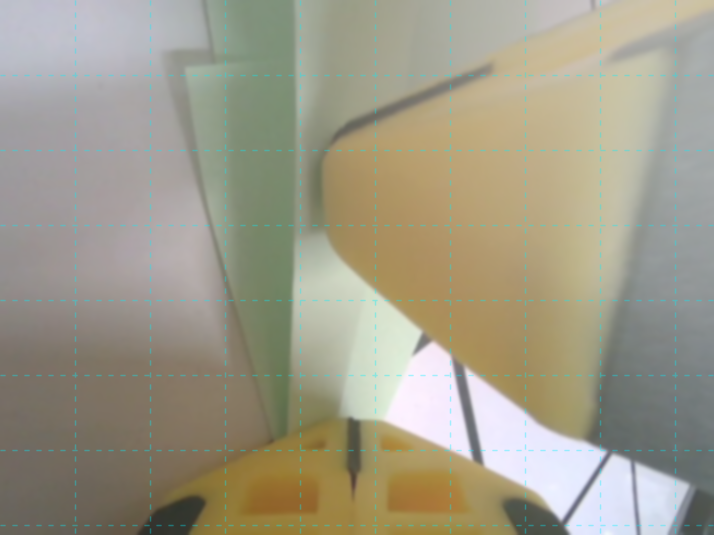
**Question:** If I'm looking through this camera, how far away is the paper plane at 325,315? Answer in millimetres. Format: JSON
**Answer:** {"value_mm": 88}

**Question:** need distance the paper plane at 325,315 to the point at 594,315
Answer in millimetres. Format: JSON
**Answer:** {"value_mm": 55}

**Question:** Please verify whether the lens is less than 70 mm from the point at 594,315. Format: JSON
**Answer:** {"value": true}

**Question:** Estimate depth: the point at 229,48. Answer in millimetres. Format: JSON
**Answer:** {"value_mm": 73}

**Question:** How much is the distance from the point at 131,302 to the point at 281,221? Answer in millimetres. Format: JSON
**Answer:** {"value_mm": 27}

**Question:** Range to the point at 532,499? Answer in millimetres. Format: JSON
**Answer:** {"value_mm": 64}

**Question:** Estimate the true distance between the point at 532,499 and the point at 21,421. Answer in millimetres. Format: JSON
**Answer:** {"value_mm": 67}

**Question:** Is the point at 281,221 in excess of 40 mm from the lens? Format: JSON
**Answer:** {"value": true}

